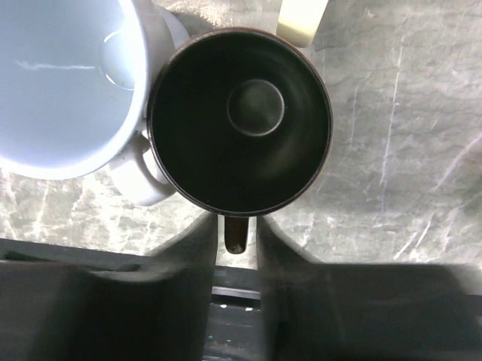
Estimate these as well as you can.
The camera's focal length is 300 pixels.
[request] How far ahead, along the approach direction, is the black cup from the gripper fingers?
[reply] 6.1 centimetres
